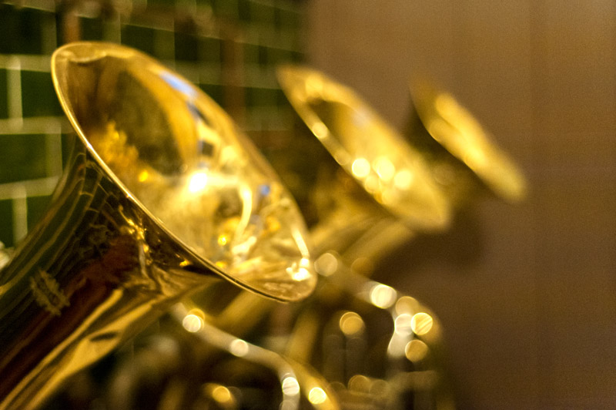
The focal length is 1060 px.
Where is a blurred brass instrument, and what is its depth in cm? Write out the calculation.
Pixel: (459, 148)
Edge pixels: (410, 82), (507, 200)
Span in the image = √((507 - 410)² + (200 - 82)²) = 153 px
Real span ≈ 19.7 cm
Depth = focal length · real span / span in the image = 1060 · 19.7 / 153 = 136.5 cm
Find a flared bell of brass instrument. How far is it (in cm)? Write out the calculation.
Pixel: (366, 147)
Edge pixels: (283, 65), (445, 226)
Span in the image = √((445 - 283)² + (226 - 65)²) = 228 px
Real span ≈ 25.7 cm
Depth = focal length · real span / span in the image = 1060 · 25.7 / 228 = 119.5 cm
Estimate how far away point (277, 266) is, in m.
0.859
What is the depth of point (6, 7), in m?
0.996
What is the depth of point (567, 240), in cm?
170.7
